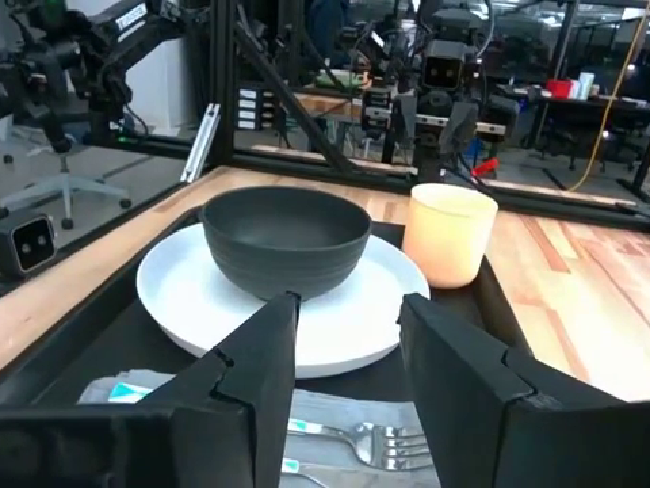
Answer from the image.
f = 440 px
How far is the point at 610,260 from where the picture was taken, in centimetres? 58.7 centimeters
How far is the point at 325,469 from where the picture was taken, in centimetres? 25.4 centimeters
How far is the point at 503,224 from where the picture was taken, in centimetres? 66.9 centimeters
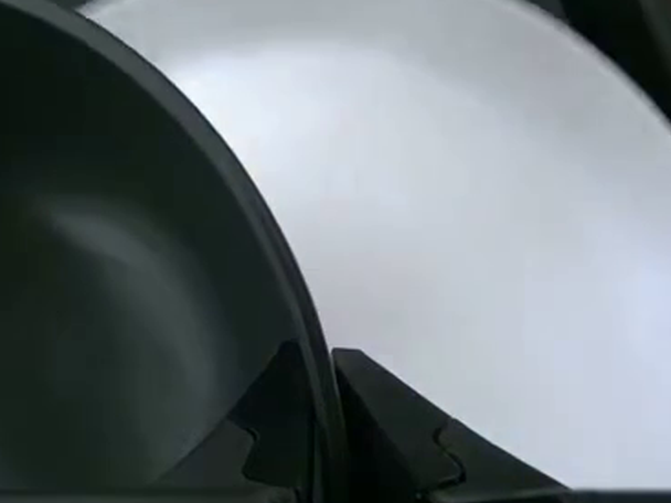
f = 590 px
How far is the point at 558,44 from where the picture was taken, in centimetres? 21.4 centimeters
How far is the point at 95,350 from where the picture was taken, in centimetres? 13.3 centimeters
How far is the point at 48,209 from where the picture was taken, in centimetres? 13.2 centimeters
